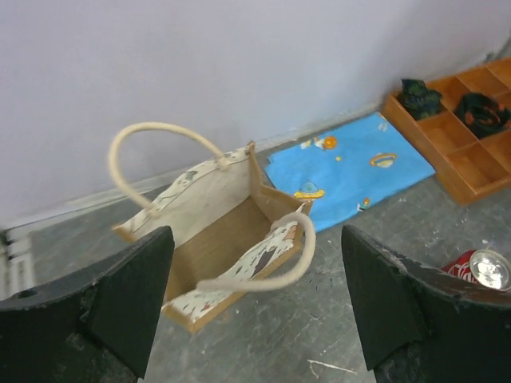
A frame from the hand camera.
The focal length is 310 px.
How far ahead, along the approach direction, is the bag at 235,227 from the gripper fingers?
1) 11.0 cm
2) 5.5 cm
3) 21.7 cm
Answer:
3)
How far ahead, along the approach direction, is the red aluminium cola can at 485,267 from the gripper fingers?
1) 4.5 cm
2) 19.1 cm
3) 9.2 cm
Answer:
3)
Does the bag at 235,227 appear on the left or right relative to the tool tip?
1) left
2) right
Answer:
1)
